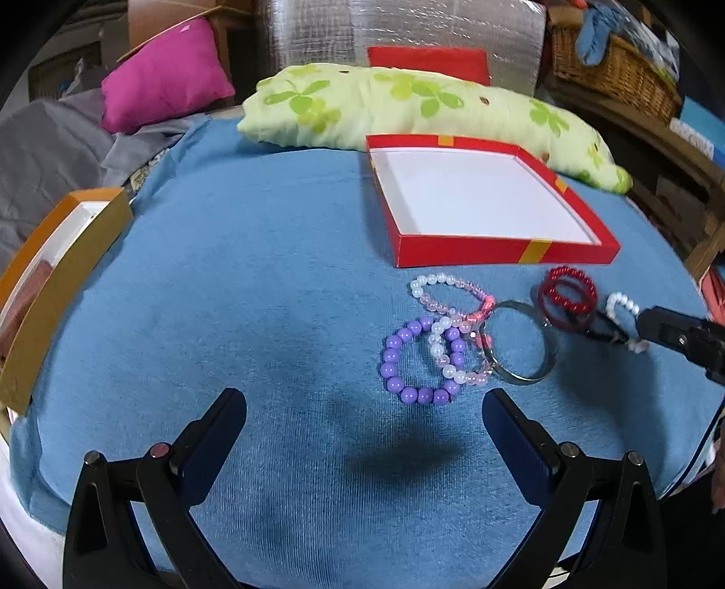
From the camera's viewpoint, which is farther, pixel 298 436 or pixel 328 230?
pixel 328 230

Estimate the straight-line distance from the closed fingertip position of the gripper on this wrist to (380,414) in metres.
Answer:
0.030

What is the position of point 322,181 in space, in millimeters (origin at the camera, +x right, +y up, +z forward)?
(-50, 160, 316)

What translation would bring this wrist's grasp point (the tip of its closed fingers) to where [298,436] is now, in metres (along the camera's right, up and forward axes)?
(-0.035, -0.035, 0.010)

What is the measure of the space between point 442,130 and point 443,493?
0.464 metres

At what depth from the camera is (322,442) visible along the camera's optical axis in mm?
138

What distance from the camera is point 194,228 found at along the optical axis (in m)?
0.266

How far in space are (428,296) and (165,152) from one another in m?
0.606

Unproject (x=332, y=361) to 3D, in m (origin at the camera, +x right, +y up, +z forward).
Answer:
(-0.018, -0.030, 0.166)

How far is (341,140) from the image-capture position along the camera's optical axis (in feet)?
1.238

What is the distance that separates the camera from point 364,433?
0.142 metres

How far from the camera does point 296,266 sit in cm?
21.7

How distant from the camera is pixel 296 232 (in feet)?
0.810

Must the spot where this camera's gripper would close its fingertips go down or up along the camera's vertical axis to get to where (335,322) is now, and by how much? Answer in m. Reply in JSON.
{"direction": "up", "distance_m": 0.027}

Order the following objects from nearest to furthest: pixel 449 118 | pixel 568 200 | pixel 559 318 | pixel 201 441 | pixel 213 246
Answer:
pixel 201 441 → pixel 559 318 → pixel 213 246 → pixel 568 200 → pixel 449 118

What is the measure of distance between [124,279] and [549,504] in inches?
14.29

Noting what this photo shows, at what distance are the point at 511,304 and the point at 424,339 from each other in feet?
0.259

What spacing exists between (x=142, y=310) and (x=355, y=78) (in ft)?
1.499

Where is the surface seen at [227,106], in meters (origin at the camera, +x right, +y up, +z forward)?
(-0.402, 0.607, 0.587)

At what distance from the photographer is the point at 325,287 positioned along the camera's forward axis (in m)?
0.203

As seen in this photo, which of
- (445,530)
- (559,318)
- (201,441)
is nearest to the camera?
(201,441)

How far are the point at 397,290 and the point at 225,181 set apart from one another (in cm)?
32.4

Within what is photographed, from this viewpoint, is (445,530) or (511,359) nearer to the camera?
(445,530)

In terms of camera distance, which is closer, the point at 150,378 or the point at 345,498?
the point at 345,498

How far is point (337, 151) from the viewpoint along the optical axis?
1.286 feet

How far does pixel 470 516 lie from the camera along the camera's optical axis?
0.110 m

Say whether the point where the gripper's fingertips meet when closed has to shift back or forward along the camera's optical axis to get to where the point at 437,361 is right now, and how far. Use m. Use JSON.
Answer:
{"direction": "forward", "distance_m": 0.026}
